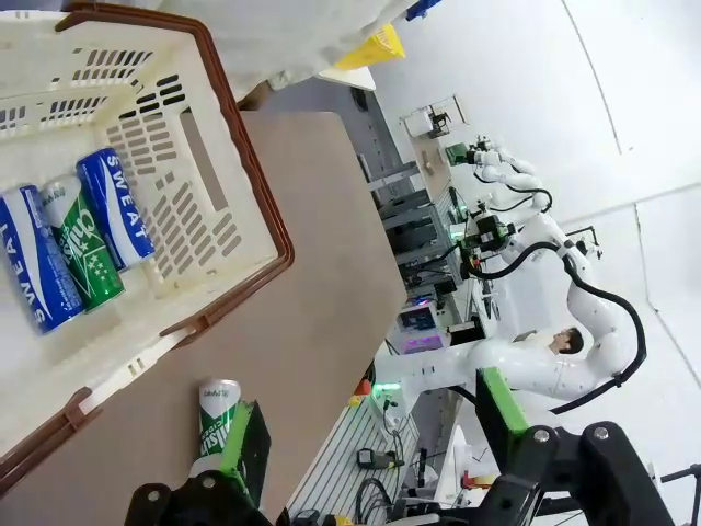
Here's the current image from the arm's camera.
Q1. What distance separates the point at [414, 385] from the point at [119, 247]? Answer in millimetres. Just the number.
A1. 882

Q2. depth of the point at [654, 279]
Answer in millimetres. Just the number.
A2. 3566

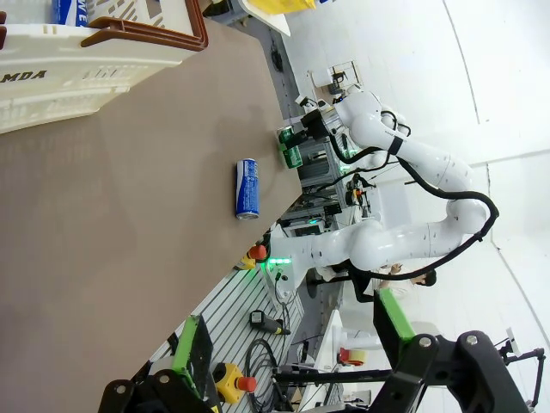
Q3. What distance separates the point at [415, 126] from the point at [197, 200]? Answer in millimetres. Just the number.
A3. 4041

Q4. depth of the point at [224, 272]
Answer in millimetres. Just the number.
A4. 618

